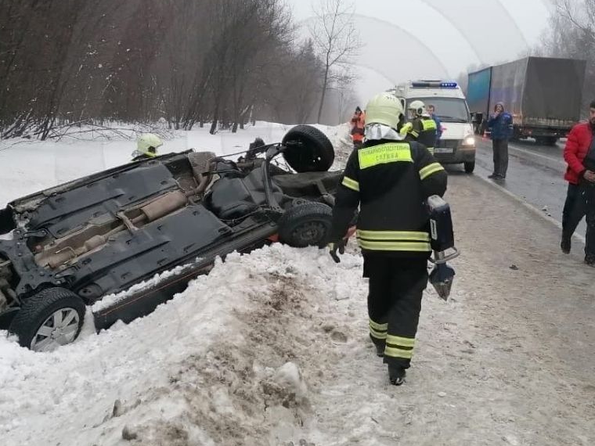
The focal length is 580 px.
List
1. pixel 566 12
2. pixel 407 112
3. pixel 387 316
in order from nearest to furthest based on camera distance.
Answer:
pixel 387 316
pixel 407 112
pixel 566 12

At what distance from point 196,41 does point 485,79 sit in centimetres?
1470

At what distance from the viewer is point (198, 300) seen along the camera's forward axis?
4390 mm

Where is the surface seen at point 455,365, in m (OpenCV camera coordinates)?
(1.08, 0.97, 3.94)

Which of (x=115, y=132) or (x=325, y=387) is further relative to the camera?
(x=115, y=132)

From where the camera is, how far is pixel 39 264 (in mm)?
4979

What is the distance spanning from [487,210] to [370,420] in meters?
6.88

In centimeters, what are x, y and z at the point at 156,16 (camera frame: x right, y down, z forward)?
(-523, -769, 2171)

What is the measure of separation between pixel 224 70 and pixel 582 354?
75.5ft

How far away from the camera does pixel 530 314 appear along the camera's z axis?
4906mm

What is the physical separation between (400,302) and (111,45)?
16.6m

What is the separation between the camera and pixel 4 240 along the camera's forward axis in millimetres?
5205

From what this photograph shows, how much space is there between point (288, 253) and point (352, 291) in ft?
2.32

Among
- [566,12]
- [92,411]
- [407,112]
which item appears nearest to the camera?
[92,411]

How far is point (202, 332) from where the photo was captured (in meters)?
3.68

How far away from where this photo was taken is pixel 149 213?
557cm

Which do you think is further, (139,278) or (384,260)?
(139,278)

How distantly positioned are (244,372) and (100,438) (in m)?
0.89

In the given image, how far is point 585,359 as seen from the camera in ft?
13.3

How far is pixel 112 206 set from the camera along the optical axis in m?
5.62

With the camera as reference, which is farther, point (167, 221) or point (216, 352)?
point (167, 221)

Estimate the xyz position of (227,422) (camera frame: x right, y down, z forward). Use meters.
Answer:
(-0.34, 0.97, 2.93)

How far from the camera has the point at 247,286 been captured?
4.53 meters
